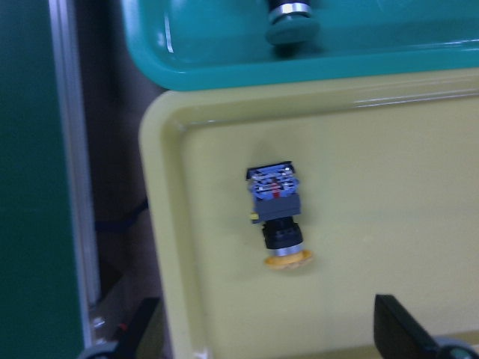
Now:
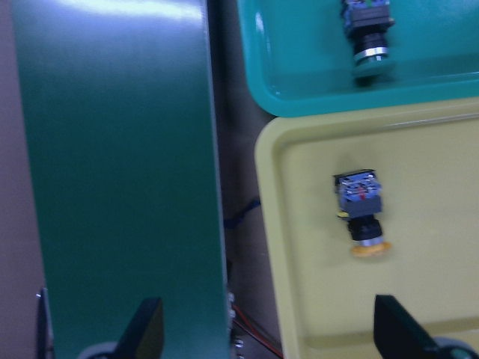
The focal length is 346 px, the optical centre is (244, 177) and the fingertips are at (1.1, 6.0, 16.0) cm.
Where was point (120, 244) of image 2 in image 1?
out of view
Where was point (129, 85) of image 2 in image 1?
out of view
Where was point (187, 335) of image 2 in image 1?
out of view
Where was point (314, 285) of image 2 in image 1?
[224, 302]
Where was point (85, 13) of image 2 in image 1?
out of view
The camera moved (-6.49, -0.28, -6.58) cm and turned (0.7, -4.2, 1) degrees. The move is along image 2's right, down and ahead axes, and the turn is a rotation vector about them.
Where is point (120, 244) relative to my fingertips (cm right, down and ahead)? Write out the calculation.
Same point in image 1: out of view, so can't triangulate
Depth by eye ~ 27.8 cm
Right of the camera = (x - centre x) * depth / focal length = (120 - 244) * 27.8 / 346 = -10.0 cm
Down from the camera = (y - centre y) * depth / focal length = (244 - 177) * 27.8 / 346 = 5.4 cm
Offset = (right, down, depth) - fingertips = (-10.0, 5.4, 27.8) - (1.1, 6.0, 16.0) = (-11.1, -0.6, 11.8) cm
Between the fingers? no
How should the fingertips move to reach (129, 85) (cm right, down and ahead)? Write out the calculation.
Same point in image 1: out of view, so can't triangulate
Depth by eye ~ 26.5 cm
Right of the camera = (x - centre x) * depth / focal length = (129 - 244) * 26.5 / 346 = -8.8 cm
Down from the camera = (y - centre y) * depth / focal length = (85 - 177) * 26.5 / 346 = -7.0 cm
Offset = (right, down, depth) - fingertips = (-8.8, -7.0, 26.5) - (1.1, 6.0, 16.0) = (-9.9, -13.0, 10.5) cm
Between the fingers? no
